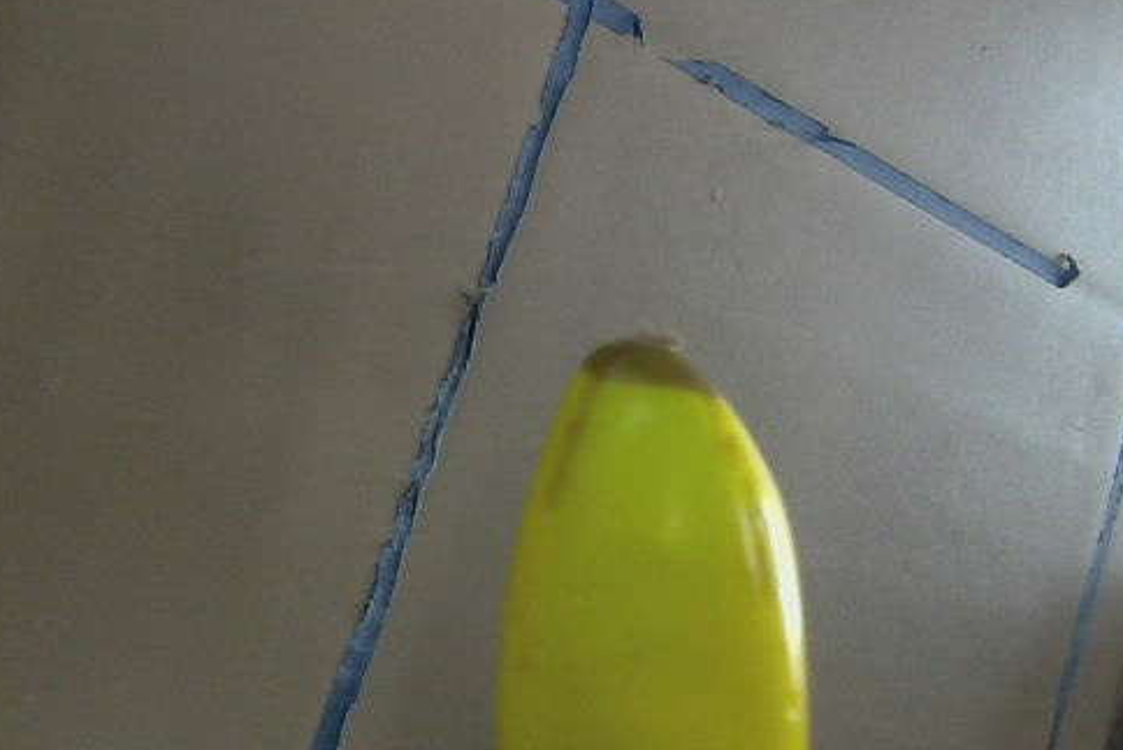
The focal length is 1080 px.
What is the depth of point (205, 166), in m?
0.304
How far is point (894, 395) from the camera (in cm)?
46.7
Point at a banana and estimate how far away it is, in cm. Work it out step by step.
Position in the image: (655, 642)
Opposite edges: (513, 563), (794, 563)
Apparent size = 794 - 513 = 281 px
Physical size: about 3.5 cm
Distance from the camera = focal length * physical size / apparent size = 1080 * 3.5 / 281 = 13.5 cm
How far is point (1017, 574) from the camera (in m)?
0.522
